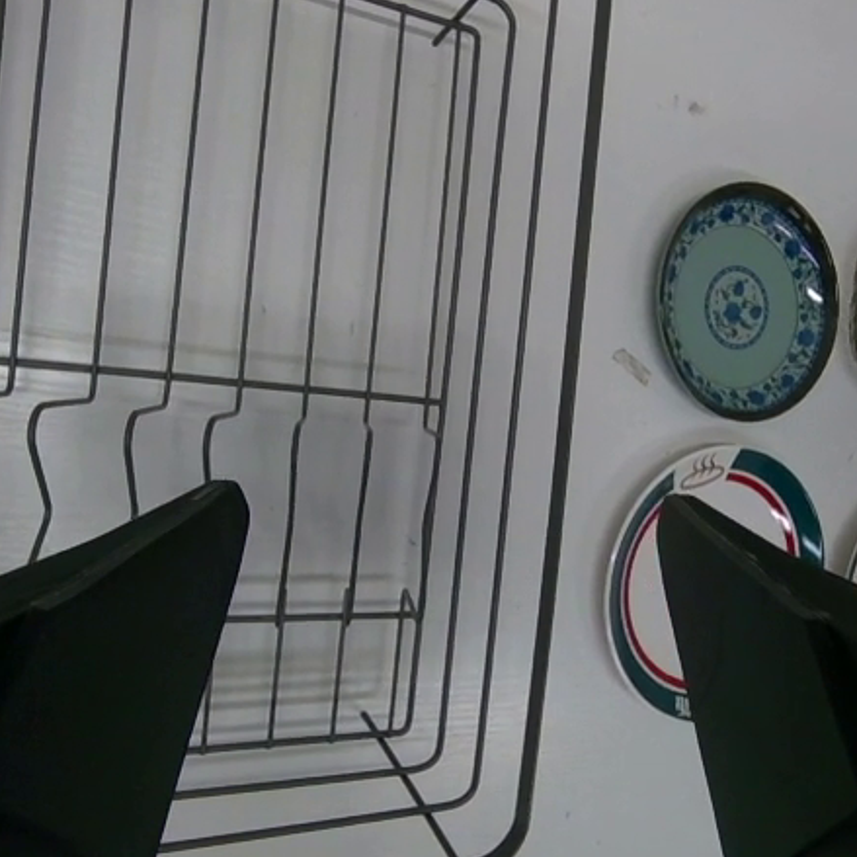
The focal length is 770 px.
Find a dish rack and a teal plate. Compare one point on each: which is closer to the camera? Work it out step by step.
Dish rack: at (233, 209), depth: about 36.3 cm
Teal plate: at (748, 284), depth: about 49.9 cm
Comparison: 36.3 < 49.9
Closer to the camera: dish rack
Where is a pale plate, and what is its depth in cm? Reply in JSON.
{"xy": [744, 483], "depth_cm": 50.1}
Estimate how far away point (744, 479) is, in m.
0.501
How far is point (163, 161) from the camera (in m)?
0.349
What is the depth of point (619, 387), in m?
0.464
